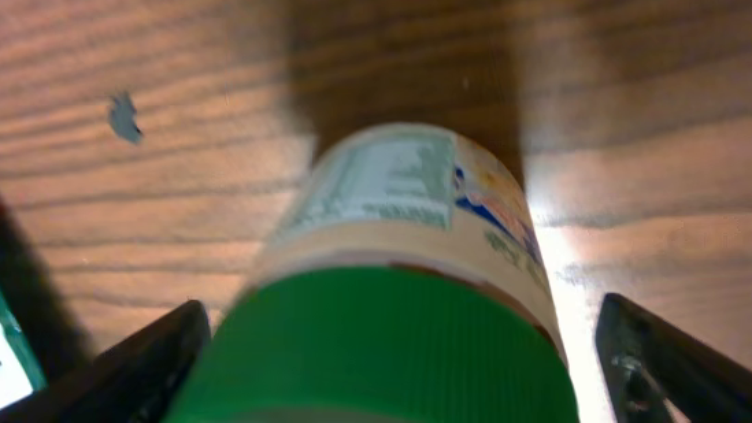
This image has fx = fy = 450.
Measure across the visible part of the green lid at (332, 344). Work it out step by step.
True size: about 4.9 cm
Opposite edges: (211, 345), (548, 343)
Apparent size = sqrt((548 - 211)^2 + (345 - 343)^2) = 337 px
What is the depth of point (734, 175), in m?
0.117
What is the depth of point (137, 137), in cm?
13.5
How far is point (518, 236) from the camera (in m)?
0.090
